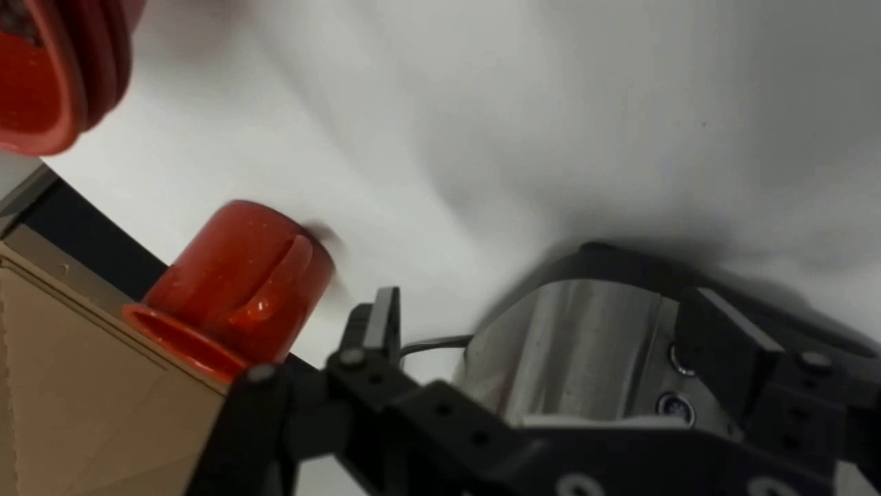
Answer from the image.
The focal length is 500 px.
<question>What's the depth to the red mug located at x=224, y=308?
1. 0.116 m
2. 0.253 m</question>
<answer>2</answer>
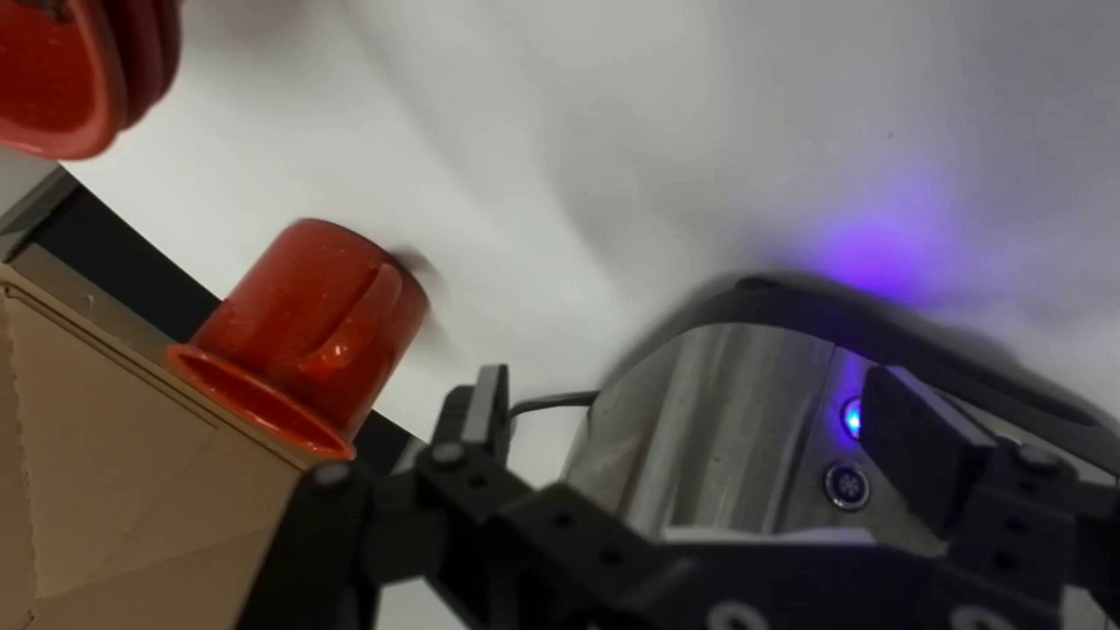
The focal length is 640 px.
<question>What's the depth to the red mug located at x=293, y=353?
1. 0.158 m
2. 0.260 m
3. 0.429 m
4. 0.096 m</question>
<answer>2</answer>
